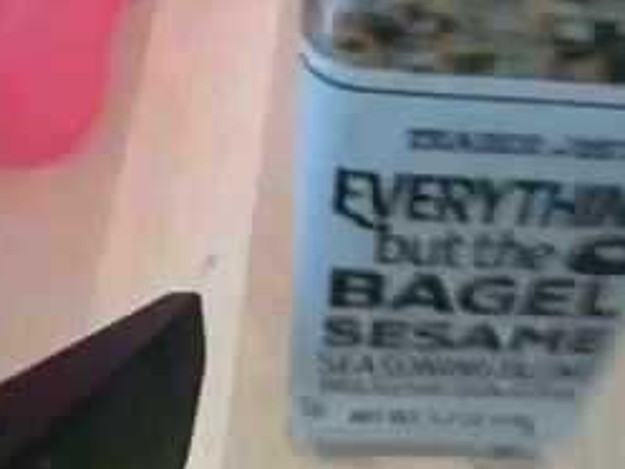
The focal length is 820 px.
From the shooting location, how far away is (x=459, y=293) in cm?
9.0

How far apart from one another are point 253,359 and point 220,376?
1.0cm

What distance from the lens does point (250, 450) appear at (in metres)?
0.23

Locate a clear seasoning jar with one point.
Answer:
(500, 165)

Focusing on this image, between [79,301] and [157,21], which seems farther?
[157,21]

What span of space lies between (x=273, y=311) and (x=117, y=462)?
158 mm

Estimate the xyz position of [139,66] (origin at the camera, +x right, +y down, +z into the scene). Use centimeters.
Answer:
(-5.9, -5.8, 28.4)

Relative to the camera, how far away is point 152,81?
0.920 ft

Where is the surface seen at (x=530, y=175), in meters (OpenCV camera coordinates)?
(0.021, -0.006, 0.076)

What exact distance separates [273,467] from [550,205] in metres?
0.17

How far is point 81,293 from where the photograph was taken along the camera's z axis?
0.840ft

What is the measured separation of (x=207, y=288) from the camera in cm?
24.9

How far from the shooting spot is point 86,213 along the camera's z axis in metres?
0.27

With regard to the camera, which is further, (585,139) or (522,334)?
(522,334)

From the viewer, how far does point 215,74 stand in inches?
10.92

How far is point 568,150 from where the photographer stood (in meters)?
0.07

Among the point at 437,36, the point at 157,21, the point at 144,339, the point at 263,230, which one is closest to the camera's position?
the point at 437,36
